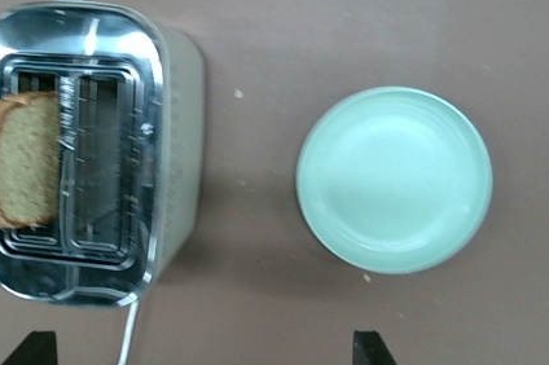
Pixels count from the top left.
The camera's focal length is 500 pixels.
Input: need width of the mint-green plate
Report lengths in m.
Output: 0.202
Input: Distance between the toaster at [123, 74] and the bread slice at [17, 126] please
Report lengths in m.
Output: 0.089
